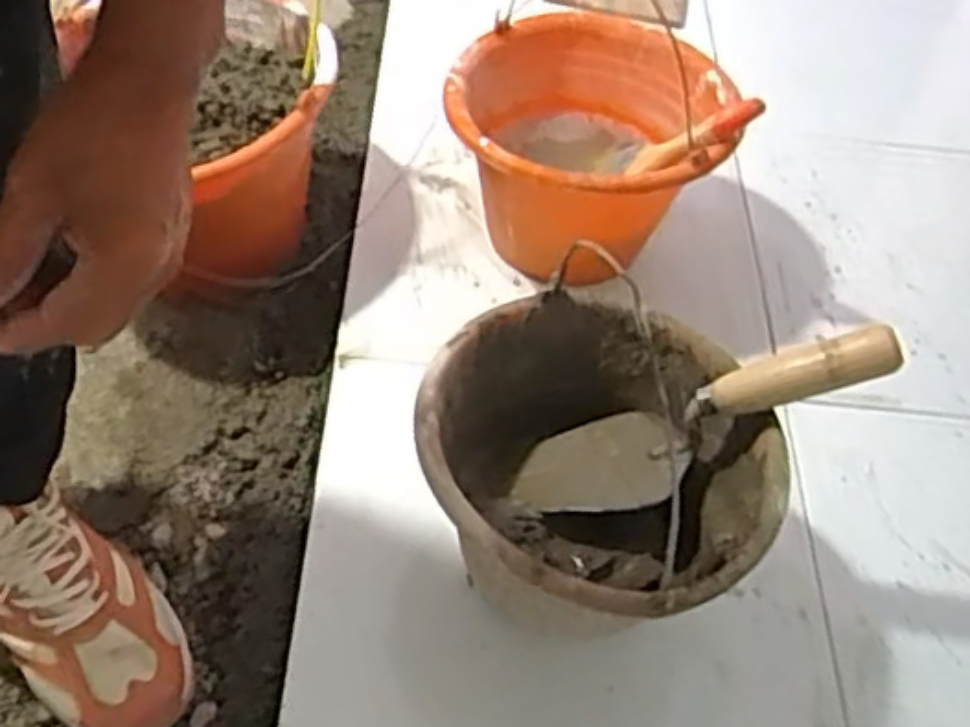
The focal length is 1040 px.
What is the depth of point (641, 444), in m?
0.703
